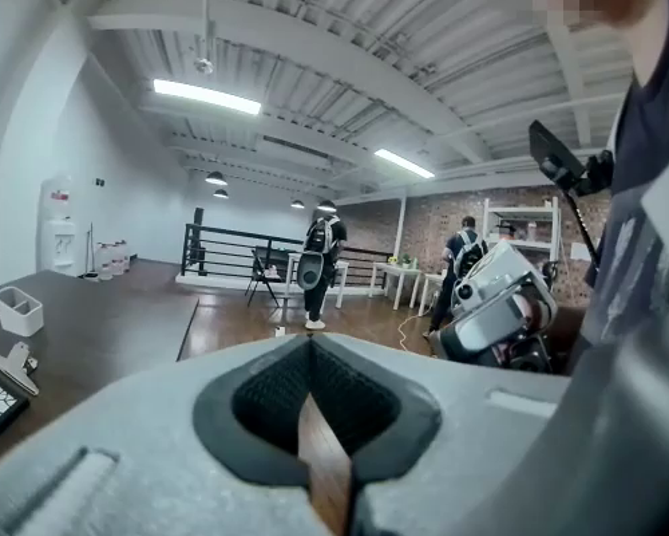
Input: I want to know how far the point at [216, 203] is from the camera.
Output: 4.40 m.
Input: How far into the scene is the point at [202, 282], counting from the camera?
Output: 2.89 m.
Input: Is the point at [141, 122] less than 5 m from the camera? Return a boolean.
Output: True
Input: Quick one: depth of the point at [217, 77]?
Output: 1.60 m.
